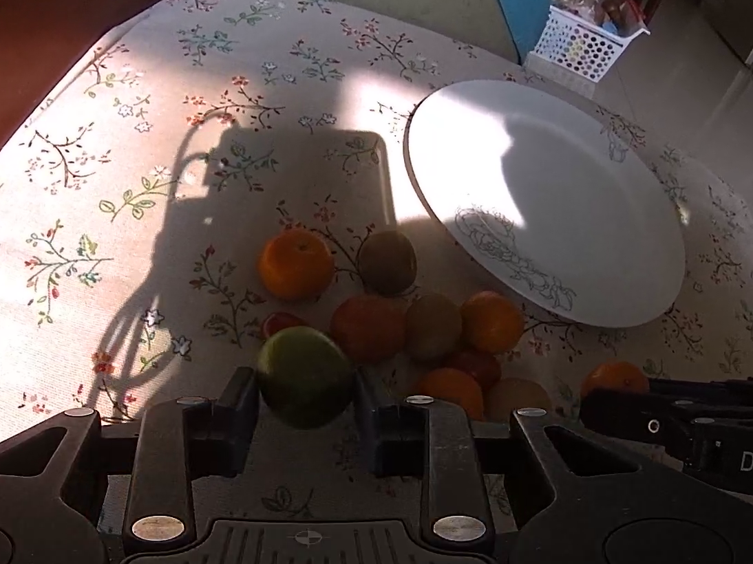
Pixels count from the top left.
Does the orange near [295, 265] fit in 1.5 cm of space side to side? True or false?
false
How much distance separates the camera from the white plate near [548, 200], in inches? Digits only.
11.2
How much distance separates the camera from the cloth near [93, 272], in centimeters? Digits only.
21.2
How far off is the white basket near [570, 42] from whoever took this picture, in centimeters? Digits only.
107.2
